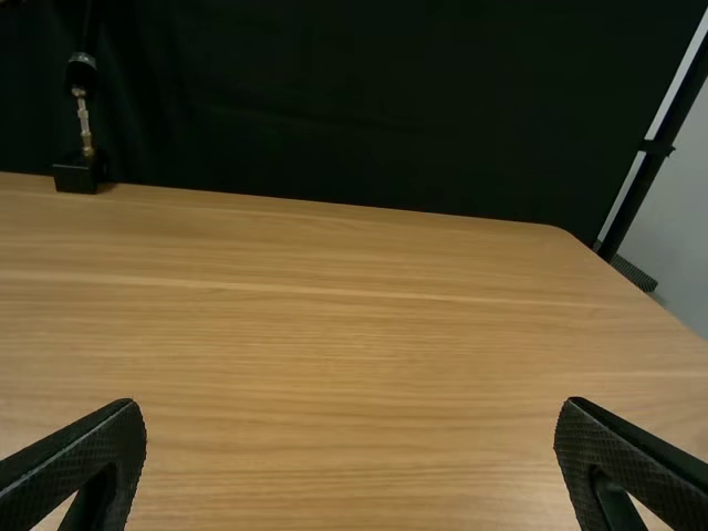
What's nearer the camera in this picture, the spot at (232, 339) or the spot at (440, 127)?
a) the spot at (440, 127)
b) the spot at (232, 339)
b
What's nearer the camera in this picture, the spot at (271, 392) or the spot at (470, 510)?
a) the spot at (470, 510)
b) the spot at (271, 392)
a
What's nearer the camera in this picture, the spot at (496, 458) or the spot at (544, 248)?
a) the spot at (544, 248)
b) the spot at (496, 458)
b
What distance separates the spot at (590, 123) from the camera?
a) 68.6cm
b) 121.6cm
a
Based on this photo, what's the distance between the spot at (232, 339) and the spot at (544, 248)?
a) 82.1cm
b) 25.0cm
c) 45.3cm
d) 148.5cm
c
